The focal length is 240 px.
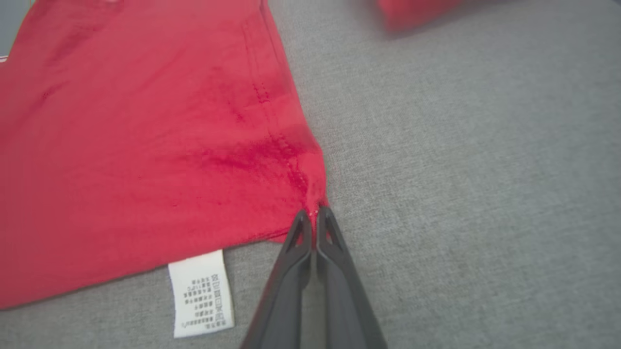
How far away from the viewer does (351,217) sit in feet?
0.321

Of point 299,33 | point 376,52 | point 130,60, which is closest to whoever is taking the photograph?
point 376,52

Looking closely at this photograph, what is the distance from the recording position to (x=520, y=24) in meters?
0.127

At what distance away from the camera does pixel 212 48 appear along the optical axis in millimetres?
160

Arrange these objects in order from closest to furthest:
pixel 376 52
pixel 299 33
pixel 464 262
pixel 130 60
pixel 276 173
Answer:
pixel 464 262, pixel 276 173, pixel 376 52, pixel 299 33, pixel 130 60

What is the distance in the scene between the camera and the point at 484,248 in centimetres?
8.5

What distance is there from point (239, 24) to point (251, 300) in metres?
0.180

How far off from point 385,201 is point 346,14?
13.4 cm

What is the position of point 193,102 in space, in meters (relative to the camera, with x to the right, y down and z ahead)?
(-0.066, -0.052, 0.137)

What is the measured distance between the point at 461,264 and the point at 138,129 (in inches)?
6.75

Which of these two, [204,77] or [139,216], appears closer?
[139,216]

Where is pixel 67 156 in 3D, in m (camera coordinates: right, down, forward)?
(-0.145, -0.022, 0.139)

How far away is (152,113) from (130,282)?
0.094 m

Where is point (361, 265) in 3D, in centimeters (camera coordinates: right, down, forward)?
(1.9, 2.7, 9.0)

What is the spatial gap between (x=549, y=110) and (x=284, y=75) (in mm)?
128

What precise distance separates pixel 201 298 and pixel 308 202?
0.188 feet

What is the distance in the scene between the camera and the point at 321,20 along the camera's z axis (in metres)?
0.158

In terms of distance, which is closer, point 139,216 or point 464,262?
point 464,262

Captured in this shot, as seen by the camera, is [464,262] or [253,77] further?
[253,77]

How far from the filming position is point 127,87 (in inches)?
6.32

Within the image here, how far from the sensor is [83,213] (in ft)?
0.384

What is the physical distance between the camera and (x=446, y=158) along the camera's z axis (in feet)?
0.330

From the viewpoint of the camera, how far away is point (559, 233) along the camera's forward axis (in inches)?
3.22
